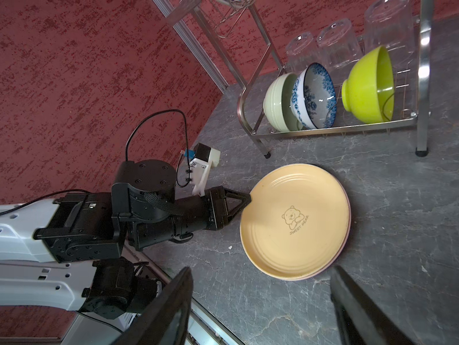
- fingertip distance (the yellow plate at (x=295, y=218)) (meters): 0.280
